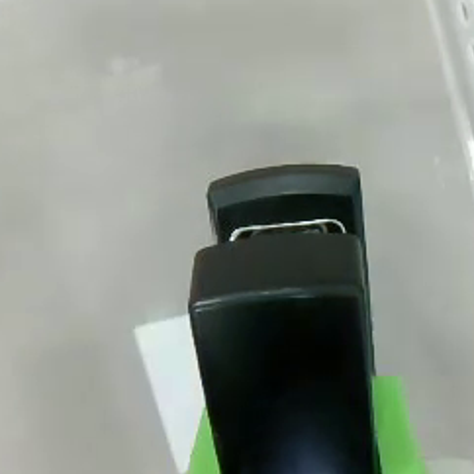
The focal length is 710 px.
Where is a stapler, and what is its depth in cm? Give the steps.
Pixel: (286, 457)
Edges: (210, 427), (374, 415)
Span in pixels = √((374 − 210)² + (427 − 415)²) = 164 px
Actual span ≈ 2.6 cm
Depth = focal length × actual span ÷ span in pixels = 710 × 2.6 ÷ 164 = 11.3 cm
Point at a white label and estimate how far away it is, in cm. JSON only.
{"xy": [159, 363], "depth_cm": 21.2}
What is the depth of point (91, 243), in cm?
20.7
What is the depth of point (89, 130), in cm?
20.2
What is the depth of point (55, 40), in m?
0.198
